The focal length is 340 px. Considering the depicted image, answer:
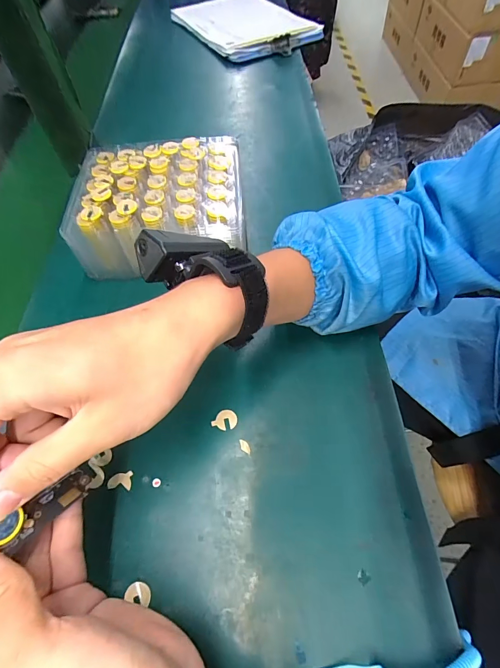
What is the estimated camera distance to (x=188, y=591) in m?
0.230

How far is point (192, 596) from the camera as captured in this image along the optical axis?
228 mm

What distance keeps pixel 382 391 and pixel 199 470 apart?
169 millimetres

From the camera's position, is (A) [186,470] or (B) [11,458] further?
(A) [186,470]

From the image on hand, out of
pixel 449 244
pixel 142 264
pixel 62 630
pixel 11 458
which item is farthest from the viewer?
pixel 449 244

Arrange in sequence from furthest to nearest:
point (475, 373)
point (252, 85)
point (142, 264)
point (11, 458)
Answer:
point (252, 85) > point (475, 373) > point (142, 264) > point (11, 458)

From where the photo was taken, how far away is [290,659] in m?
0.210

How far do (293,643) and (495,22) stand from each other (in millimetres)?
2306

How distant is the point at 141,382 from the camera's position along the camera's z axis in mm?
170

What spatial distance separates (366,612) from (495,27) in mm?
2270

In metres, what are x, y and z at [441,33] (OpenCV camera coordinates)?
(1.057, -1.656, 1.867)

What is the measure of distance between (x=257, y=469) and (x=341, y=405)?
0.088 meters

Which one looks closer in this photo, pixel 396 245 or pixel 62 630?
pixel 62 630

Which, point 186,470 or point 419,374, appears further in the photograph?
point 419,374

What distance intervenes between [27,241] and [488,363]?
0.712 metres

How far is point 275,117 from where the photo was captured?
53.4 centimetres

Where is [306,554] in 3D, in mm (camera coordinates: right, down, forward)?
(40, 156, 239)

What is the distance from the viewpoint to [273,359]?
314 millimetres

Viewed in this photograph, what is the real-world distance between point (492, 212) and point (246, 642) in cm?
33.0

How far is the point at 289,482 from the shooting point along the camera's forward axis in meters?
0.262

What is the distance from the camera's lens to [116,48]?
88.3 centimetres

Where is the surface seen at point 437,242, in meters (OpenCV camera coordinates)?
(0.153, -0.075, 0.276)

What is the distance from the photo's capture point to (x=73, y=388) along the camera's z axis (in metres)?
0.155
